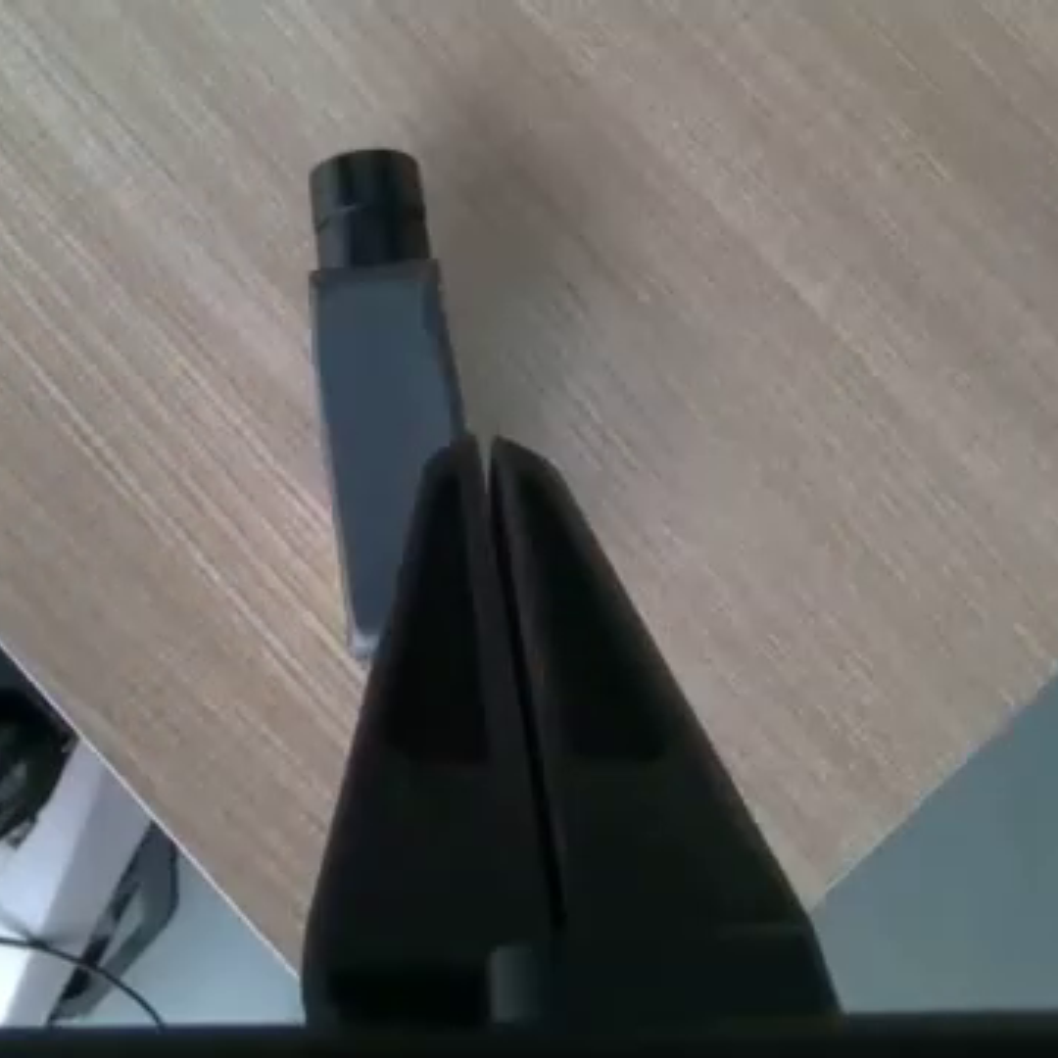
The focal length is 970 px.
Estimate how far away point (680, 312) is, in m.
0.294
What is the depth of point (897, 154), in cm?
29.5
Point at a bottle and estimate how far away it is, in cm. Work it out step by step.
Position in the image: (380, 351)
Edges: (322, 410), (459, 393)
Apparent size = √((459 − 322)² + (410 − 393)²) = 138 px
True size ≈ 3.3 cm
Depth = focal length × true size ÷ apparent size = 970 × 3.3 ÷ 138 = 23.2 cm
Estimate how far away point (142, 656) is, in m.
0.293
